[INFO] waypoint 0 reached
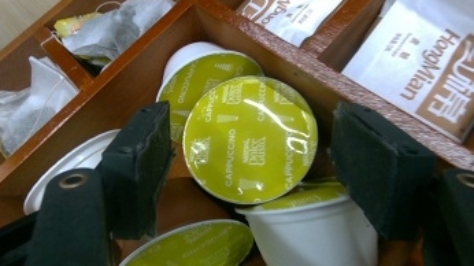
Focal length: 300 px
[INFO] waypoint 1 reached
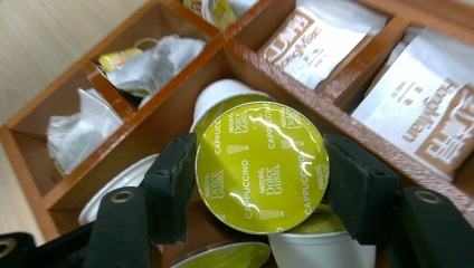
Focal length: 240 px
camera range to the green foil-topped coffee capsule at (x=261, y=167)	0.08 metres
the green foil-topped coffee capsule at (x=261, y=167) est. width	0.05 metres
